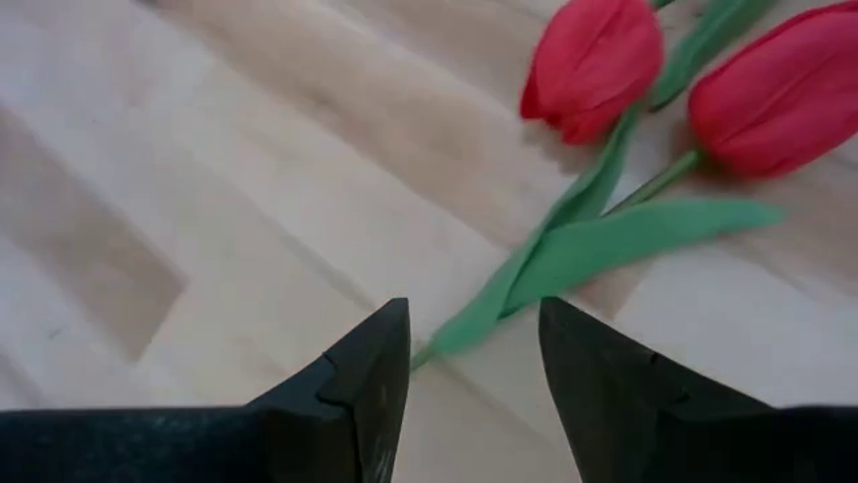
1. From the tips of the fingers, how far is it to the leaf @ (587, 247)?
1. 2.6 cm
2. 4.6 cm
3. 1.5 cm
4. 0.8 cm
2
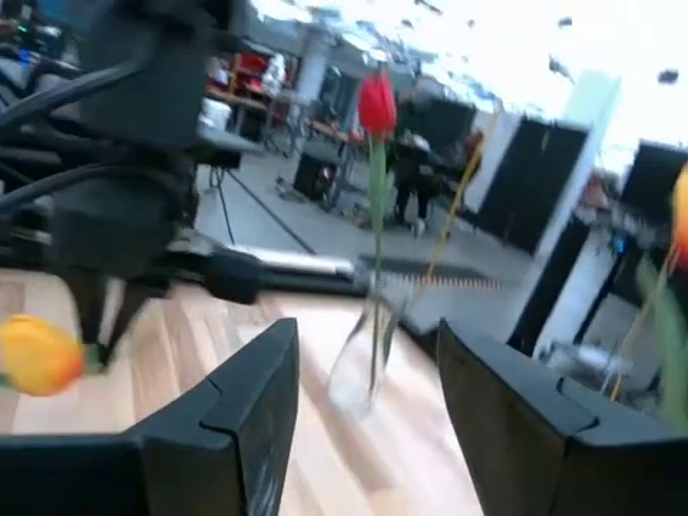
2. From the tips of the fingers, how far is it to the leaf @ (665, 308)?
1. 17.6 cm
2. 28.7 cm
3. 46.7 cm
1
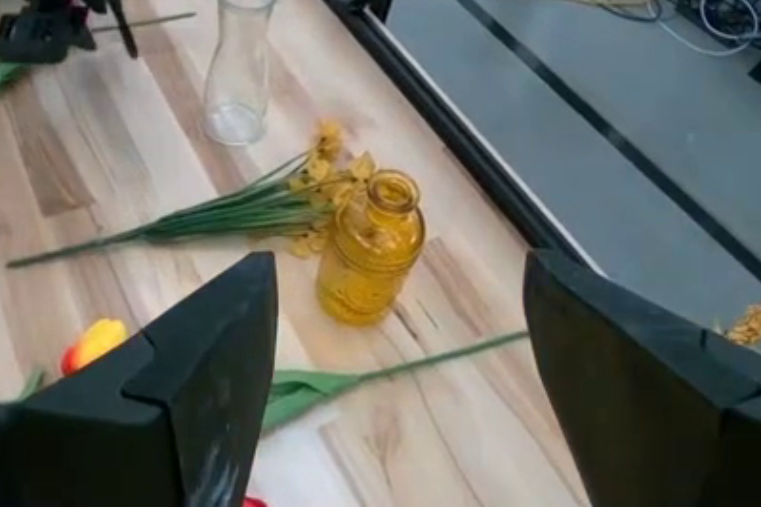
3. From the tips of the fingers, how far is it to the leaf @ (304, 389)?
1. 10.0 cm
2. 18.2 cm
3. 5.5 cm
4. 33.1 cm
4
